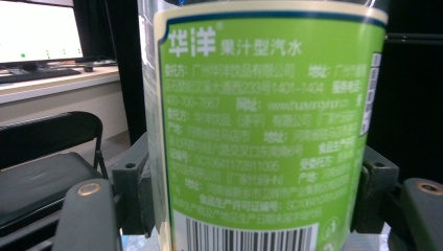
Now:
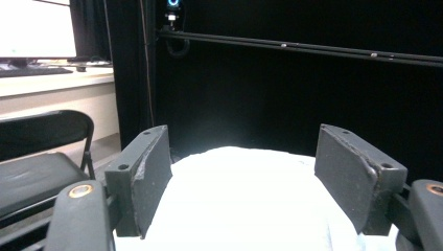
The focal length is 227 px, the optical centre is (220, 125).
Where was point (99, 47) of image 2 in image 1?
[104, 46]
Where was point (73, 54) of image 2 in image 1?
[80, 55]
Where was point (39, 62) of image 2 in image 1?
[48, 64]
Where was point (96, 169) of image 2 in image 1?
[109, 167]
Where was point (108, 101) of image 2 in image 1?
[116, 100]
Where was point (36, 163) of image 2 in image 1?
[51, 164]
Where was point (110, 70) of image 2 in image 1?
[116, 69]
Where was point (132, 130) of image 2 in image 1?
[138, 129]
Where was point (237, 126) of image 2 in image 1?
hidden
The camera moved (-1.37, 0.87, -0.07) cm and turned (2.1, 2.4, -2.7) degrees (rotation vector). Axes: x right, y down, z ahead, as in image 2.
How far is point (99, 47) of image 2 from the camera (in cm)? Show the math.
Match in image 1: (104, 46)
Lens distortion: small
Corrected for the turn = (104, 46) rotated by (-2.1, -2.4, 2.7) degrees = (97, 48)
Shift in x = 97 - 99 = -2 px, too small to triangulate
Estimated depth ≈ 196.2 cm
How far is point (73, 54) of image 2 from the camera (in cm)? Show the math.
Match in image 1: (80, 55)
Lens distortion: small
Corrected for the turn = (80, 55) rotated by (-2.1, -2.4, 2.7) degrees = (72, 55)
Shift in x = 72 - 73 = -1 px, too small to triangulate
Estimated depth ≈ 167.5 cm
